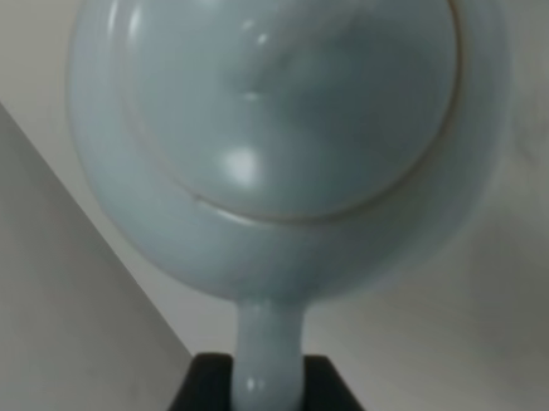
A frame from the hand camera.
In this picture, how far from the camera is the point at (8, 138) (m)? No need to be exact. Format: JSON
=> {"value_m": 0.38}
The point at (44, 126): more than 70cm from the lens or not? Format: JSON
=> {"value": false}
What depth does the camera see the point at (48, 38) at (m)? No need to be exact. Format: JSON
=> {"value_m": 0.32}
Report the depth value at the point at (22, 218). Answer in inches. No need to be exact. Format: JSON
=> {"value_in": 15}
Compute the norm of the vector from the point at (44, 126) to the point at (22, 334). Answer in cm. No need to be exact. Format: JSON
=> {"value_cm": 10}
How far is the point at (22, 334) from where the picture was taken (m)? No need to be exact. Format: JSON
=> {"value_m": 0.35}
